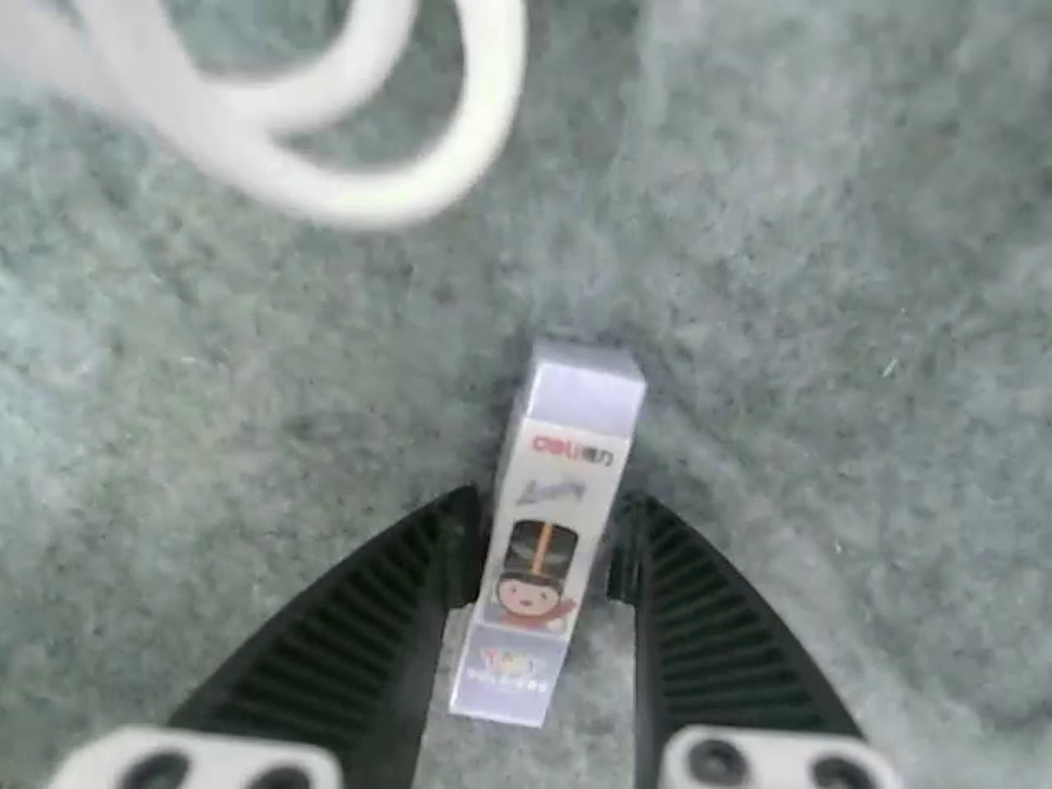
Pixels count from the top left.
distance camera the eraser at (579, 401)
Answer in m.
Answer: It's roughly 0.109 m from the lens.
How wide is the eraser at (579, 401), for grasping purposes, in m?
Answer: Roughly 0.017 m.
